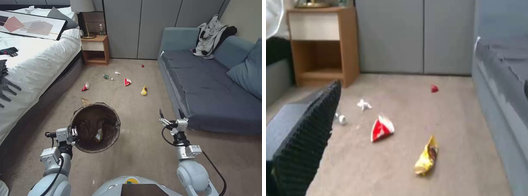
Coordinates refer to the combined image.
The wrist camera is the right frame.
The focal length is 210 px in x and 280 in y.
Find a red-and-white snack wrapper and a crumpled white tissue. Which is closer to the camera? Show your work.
Red-and-white snack wrapper: at (381, 128), depth: about 99.1 cm
Crumpled white tissue: at (364, 104), depth: about 123.4 cm
Depths: 99.1 < 123.4
Closer to the camera: red-and-white snack wrapper
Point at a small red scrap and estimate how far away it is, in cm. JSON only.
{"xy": [434, 89], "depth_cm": 140.4}
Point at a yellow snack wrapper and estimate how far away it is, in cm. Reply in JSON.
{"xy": [426, 156], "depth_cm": 82.4}
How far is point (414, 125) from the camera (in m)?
1.053
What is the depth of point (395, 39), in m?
1.652
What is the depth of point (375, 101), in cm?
129.4
